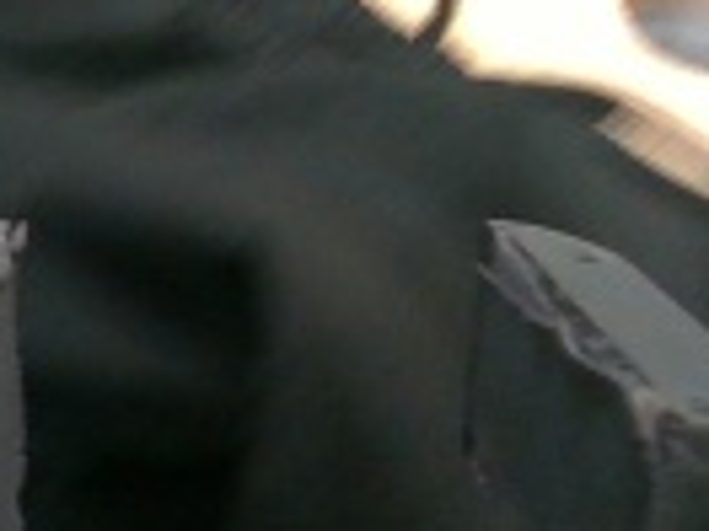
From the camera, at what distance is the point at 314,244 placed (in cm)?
24.3

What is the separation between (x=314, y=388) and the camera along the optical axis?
219mm

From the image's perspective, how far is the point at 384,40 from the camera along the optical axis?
0.329 m

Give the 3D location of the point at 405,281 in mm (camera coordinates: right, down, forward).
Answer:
(10, 3, 250)

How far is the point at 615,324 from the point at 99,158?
0.644ft

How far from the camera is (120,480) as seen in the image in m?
0.242

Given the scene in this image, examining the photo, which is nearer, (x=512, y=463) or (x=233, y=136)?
(x=512, y=463)

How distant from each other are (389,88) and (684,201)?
3.09 inches

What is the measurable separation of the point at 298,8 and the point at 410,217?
3.68 inches

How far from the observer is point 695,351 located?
8.4 cm

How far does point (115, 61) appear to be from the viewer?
31.0 cm

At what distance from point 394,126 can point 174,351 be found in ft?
0.265

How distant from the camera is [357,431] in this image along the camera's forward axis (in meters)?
0.216

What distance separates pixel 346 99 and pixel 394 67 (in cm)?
3.5

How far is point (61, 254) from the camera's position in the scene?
253 millimetres

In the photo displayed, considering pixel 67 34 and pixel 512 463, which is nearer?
pixel 512 463

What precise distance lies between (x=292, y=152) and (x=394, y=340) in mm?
67

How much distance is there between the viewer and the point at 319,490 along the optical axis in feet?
0.696

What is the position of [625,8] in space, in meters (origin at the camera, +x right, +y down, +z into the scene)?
(0.075, -0.074, 0.348)

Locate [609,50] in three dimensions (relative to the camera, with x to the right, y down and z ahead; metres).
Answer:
(0.068, -0.060, 0.338)

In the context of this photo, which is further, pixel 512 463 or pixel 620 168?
pixel 620 168
